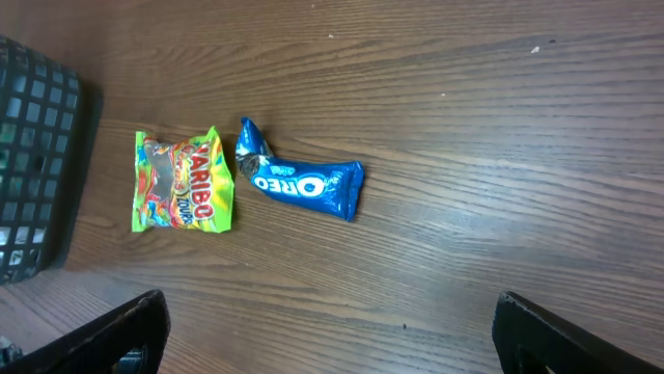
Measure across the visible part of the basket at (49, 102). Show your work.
True size ≈ 32.7 cm
Opposite edges: (50, 60), (50, 266)
Size in pixels = 266 - 60 = 206 px
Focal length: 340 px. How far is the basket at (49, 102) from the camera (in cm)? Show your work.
Distance = focal length × true size / size in pixels = 340 × 32.7 / 206 = 54.0 cm
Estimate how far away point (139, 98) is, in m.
0.54
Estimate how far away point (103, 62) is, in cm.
59.7
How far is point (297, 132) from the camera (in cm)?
40.5
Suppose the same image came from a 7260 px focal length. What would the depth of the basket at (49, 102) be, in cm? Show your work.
Distance = focal length × true size / size in pixels = 7260 × 32.7 / 206 = 1152.4 cm
